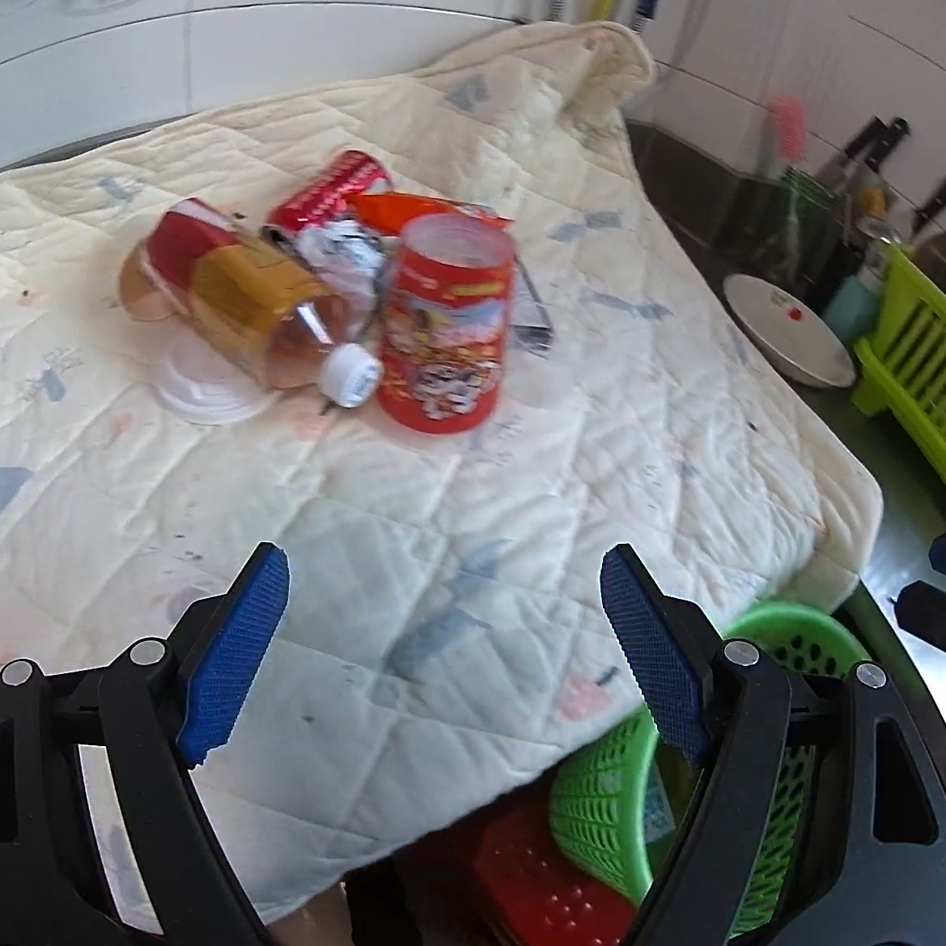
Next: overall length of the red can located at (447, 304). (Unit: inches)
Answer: 4.7 inches.
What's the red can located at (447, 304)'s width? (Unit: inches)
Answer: I'd estimate 2.5 inches.
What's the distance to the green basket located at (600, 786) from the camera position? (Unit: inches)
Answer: It's 9.2 inches away.
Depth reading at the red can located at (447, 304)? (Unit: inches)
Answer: Looks like 8.9 inches.
